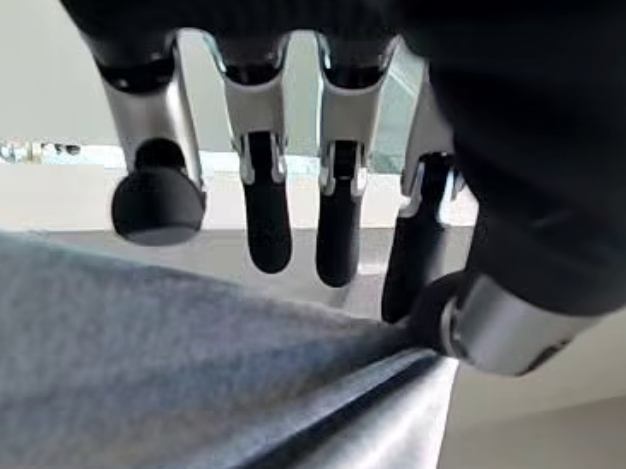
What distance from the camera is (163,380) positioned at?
95 mm

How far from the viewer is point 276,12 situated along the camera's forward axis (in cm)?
7.9

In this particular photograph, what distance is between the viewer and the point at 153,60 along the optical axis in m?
0.112

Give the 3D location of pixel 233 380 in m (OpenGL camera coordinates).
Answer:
(-0.015, -0.027, -0.098)

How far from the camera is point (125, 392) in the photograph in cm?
9.2

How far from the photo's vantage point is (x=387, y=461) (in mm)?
98

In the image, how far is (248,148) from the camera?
160 millimetres

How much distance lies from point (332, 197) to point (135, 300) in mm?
78

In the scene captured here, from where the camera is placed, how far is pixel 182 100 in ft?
0.415

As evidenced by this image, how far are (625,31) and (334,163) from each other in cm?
10.9

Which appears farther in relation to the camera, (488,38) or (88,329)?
(88,329)

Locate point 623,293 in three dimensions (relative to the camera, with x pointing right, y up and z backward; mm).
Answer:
(42, -8, -71)

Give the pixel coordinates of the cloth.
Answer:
(86, 445)

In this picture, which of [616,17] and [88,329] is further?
[88,329]

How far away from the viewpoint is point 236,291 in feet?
0.350

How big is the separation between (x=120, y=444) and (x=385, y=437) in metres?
0.048

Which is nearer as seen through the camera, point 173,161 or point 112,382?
point 112,382

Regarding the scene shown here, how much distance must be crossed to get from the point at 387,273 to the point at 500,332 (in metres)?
0.054
